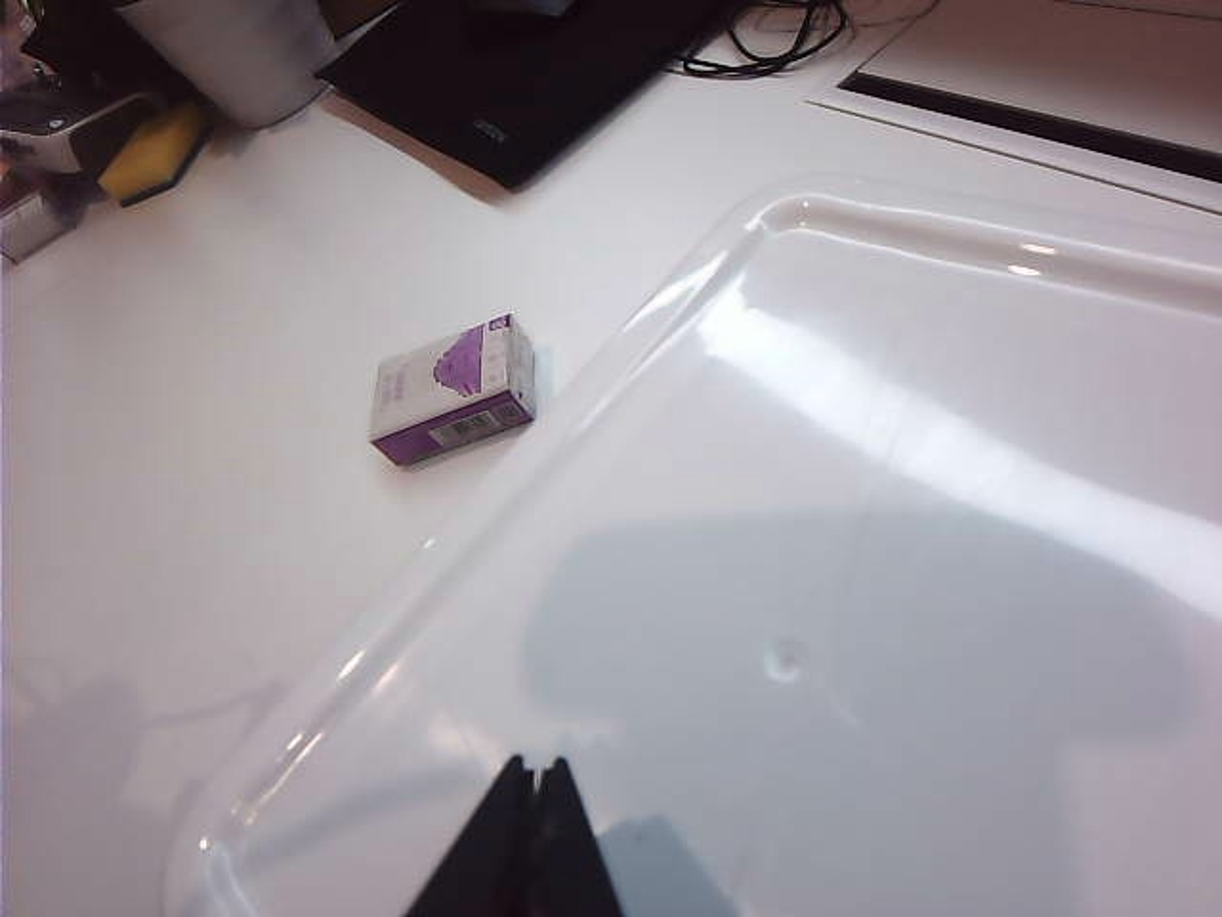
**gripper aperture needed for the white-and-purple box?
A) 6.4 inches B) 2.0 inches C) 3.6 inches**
B)

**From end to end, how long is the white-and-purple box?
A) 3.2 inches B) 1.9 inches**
A)

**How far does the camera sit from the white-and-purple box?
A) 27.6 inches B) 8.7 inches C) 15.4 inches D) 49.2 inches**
C)

